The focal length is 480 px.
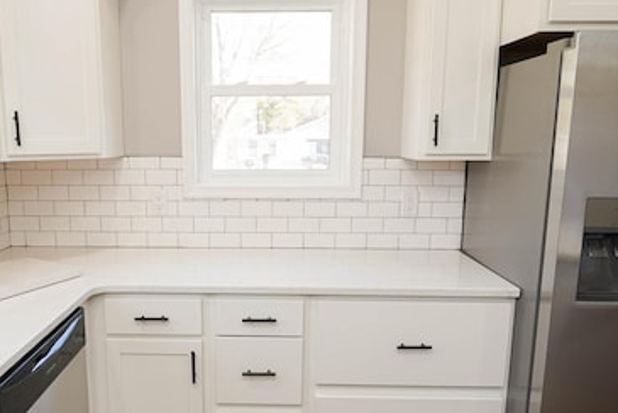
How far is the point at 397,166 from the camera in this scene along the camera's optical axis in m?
2.46

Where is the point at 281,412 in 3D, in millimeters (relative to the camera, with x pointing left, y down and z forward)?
(119, 846, 1959)

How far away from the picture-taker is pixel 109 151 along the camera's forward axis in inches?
82.2

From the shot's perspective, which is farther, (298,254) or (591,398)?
(298,254)

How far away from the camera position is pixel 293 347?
1921mm

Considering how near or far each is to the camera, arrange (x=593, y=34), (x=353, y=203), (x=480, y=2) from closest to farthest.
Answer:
(x=593, y=34) → (x=480, y=2) → (x=353, y=203)

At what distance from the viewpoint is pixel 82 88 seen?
6.42ft

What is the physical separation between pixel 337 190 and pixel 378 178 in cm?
21

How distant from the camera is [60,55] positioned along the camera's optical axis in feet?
6.14

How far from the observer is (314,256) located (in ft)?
7.66

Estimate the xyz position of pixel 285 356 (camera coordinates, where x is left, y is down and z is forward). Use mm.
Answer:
(103, 603, 1923)

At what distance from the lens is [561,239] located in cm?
169

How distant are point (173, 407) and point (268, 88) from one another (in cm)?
154

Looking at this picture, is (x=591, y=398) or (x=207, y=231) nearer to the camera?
(x=591, y=398)

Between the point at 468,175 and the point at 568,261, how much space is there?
2.72 ft

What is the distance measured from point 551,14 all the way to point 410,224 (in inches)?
43.2

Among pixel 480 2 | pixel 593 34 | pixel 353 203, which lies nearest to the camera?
pixel 593 34

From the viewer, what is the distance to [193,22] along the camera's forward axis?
2.28 meters

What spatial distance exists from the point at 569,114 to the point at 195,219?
5.36 ft

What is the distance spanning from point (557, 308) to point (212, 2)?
199 centimetres

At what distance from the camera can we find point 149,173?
235 centimetres

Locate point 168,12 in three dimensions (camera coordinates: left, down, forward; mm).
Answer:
(680, -926, 2267)

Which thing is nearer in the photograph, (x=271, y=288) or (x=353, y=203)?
(x=271, y=288)
